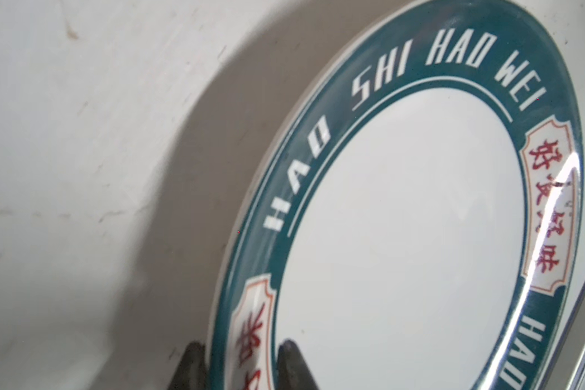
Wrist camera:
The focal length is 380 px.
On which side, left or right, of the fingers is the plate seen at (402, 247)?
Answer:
Right.
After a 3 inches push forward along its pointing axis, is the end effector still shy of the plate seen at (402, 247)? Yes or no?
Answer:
No.
